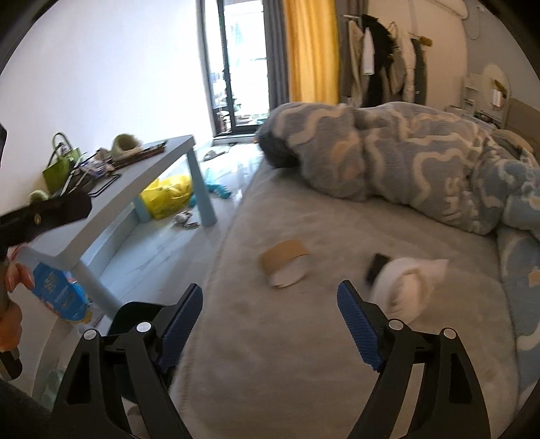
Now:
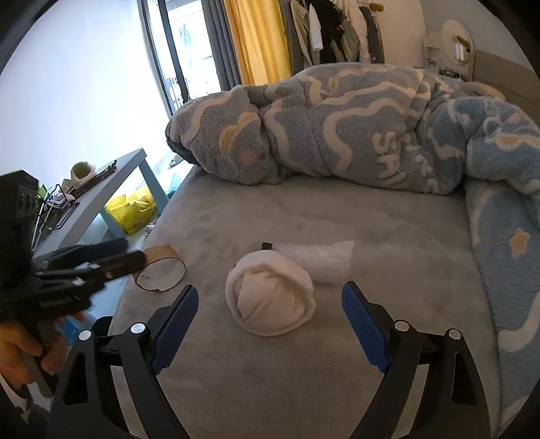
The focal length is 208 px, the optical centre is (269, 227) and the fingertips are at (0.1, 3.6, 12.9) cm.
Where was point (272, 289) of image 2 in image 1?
[416, 289]
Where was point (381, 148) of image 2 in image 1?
[450, 190]
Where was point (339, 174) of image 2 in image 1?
[413, 204]
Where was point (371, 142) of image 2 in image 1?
[444, 184]
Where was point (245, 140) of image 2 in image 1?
[352, 157]
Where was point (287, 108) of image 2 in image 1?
[383, 138]
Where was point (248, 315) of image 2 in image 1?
[400, 308]
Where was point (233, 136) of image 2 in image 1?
[344, 151]
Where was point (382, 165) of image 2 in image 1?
[447, 204]
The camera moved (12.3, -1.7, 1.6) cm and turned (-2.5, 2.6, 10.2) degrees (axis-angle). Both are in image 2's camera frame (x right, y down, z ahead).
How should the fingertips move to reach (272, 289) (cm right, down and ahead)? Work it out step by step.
Same point in image 1: (416, 289)
Lens distortion: too large to triangulate
Depth ≈ 12.5 cm
Right of the camera = (x - centre x) · depth / focal length = (272 - 269) · 12.5 / 208 = 0.2 cm
Down from the camera = (y - centre y) · depth / focal length = (289 - 227) · 12.5 / 208 = 3.7 cm
From the fingertips = (right, down, depth) - fingertips = (0.2, 3.7, 12.5) - (0.1, 3.6, 12.9) = (0.1, 0.1, -0.4) cm
Between the fingers? yes
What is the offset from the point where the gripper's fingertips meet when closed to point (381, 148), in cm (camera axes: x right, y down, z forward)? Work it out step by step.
Same point in image 1: (450, 190)
Lens distortion: too large to triangulate
Depth ≈ 24.0 cm
Right of the camera ≈ 15.5 cm
Down from the camera ≈ -10.9 cm
From the fingertips = (right, down, depth) - fingertips = (15.5, -10.9, 24.0) - (0.1, 3.6, 12.9) = (15.4, -14.5, 11.1) cm
Between the fingers? no
